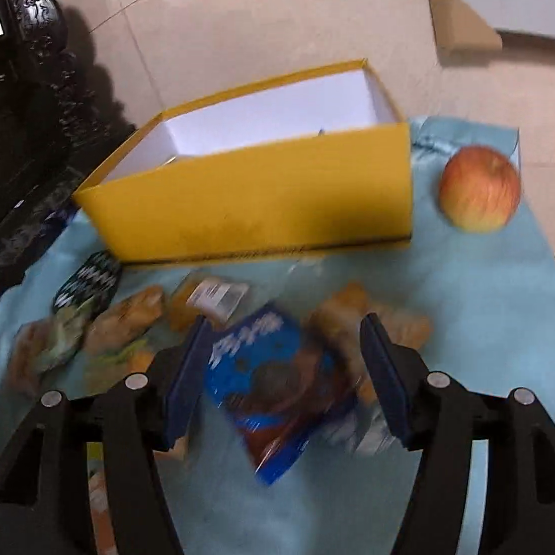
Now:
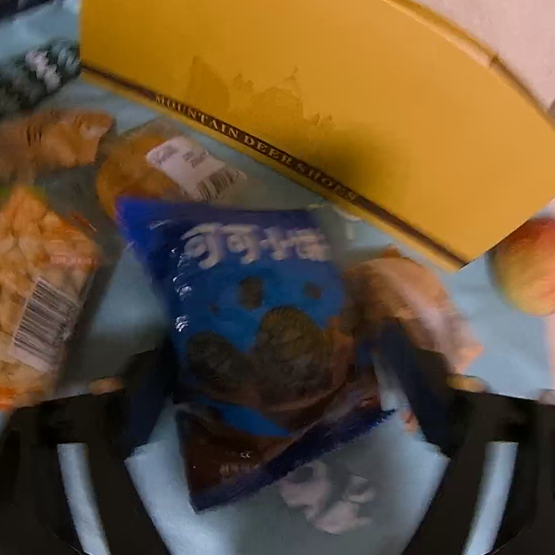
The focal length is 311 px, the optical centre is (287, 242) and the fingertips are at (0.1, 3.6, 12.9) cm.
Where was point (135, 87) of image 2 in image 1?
[159, 261]
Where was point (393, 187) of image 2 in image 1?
[326, 229]
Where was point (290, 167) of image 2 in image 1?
[267, 254]
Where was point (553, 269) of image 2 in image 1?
[473, 190]
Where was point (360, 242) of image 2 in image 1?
[328, 271]
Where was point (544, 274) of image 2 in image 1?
[469, 199]
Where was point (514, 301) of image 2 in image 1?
[472, 229]
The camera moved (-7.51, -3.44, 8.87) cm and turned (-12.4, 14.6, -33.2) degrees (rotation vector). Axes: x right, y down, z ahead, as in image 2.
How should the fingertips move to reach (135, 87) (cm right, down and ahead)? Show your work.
Same point in image 1: (159, 261)
Lens distortion: too large to triangulate
Depth by eye ≈ 17.3 cm
Right of the camera ≈ -10.4 cm
Down from the camera ≈ -10.5 cm
From the fingertips = (right, down, depth) − fingertips = (-10.4, -10.5, 17.3) − (0.1, 3.6, 12.9) = (-10.5, -14.1, 4.4) cm
Would the fingertips close on that exact spot? no
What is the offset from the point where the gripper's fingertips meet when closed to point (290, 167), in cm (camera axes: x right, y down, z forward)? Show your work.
Same point in image 1: (267, 254)
Lens distortion: small
Corrected for the turn = (267, 254) rotated by (12.4, -14.6, 33.2) degrees = (204, 151)
Parallax in x = 204 − 290 = -86 px
Pixels from centre = 204 − 287 = -83 px
Depth = (focal length × move right − pixels from centre × move ahead) ÷ parallax = (311 × (-7.51) − (-83) × 8.87) ÷ (-86) = (-2335.61 − (-736.21)) ÷ (-86) = -1599.4 ÷ (-86) = 18.6 cm
Right of the camera = (x − centre x) × depth ÷ focal length = (290 − 287) × 18.6 ÷ 311 = 0.2 cm
Down from the camera = (y − centre y) × depth ÷ focal length = (167 − 242) × 18.6 ÷ 311 = -4.5 cm
From the fingertips = (right, down, depth) − fingertips = (0.2, -4.5, 18.6) − (0.1, 3.6, 12.9) = (0.1, -8.1, 5.7) cm
Would the fingertips close on that exact spot? no
